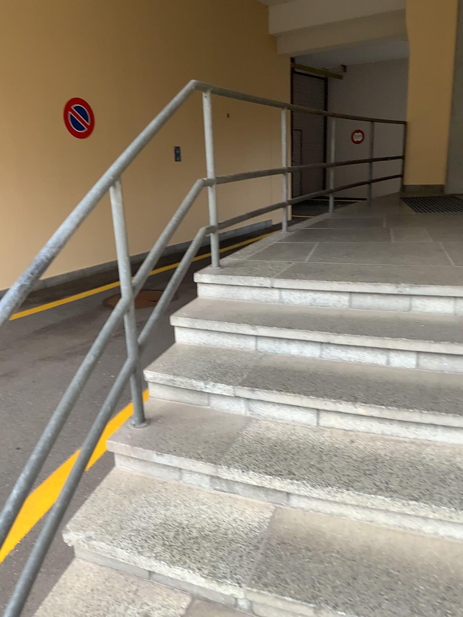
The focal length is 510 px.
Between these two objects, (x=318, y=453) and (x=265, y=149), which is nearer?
(x=318, y=453)

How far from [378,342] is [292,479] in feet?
2.51

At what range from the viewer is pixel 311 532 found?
1.63 m

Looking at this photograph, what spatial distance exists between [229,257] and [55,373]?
1.77 m

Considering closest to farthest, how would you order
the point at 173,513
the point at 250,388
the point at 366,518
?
1. the point at 366,518
2. the point at 173,513
3. the point at 250,388

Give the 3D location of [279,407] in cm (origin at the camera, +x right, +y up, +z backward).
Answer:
(20, -42, -204)

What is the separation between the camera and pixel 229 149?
10.3ft

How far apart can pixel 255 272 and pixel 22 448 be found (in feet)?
5.36

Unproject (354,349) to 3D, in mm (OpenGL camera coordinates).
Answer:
(536, -207, -2215)

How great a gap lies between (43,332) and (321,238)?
8.37 feet

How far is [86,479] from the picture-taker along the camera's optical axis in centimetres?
188

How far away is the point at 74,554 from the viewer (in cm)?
169

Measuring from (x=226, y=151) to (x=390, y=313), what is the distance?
1.43 metres

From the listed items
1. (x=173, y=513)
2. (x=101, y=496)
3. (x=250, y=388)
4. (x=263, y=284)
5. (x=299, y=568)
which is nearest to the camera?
(x=299, y=568)

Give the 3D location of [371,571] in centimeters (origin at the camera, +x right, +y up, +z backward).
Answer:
(41, -78, -148)

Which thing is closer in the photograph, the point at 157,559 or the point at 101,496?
the point at 157,559

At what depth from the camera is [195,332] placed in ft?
8.02

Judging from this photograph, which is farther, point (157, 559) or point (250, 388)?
point (250, 388)

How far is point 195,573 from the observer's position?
152cm

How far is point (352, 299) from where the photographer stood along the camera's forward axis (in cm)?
246

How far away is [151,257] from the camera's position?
2.07 metres

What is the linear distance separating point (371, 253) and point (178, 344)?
138 cm

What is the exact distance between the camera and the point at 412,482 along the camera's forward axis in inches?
65.2
